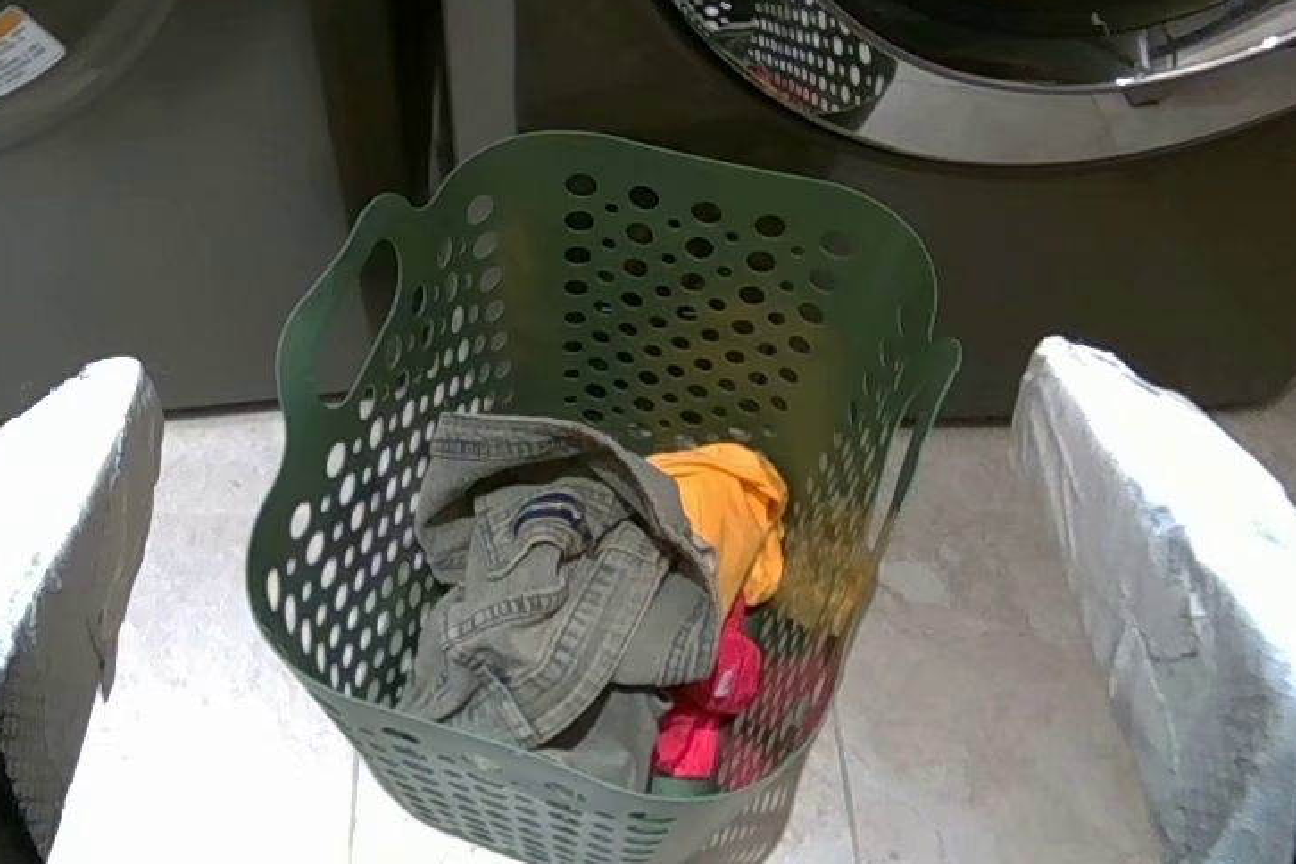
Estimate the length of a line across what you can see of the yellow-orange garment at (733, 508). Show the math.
True size: about 11.5 cm
Endpoints: (705, 447), (772, 593)
Apparent size = sqrt((772 - 705)^2 + (593 - 447)^2) = 161 px
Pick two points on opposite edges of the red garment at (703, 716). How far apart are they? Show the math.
True size: about 10.6 cm
Endpoints: (671, 776), (749, 635)
Apparent size = sqrt((749 - 671)^2 + (776 - 635)^2) = 161 px
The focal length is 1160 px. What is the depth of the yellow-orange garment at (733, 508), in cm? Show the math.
Depth = focal length * true size / apparent size = 1160 * 11.5 / 161 = 82.9 cm
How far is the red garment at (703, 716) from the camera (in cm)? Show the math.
Depth = focal length * true size / apparent size = 1160 * 10.6 / 161 = 76.4 cm
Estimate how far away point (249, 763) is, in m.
0.808
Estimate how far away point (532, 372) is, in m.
0.855
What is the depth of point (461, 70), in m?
0.698
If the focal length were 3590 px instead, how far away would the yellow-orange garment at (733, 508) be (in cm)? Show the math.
Depth = focal length * true size / apparent size = 3590 * 11.5 / 161 = 256.4 cm
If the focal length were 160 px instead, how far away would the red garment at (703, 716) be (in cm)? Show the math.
Depth = focal length * true size / apparent size = 160 * 10.6 / 161 = 10.5 cm
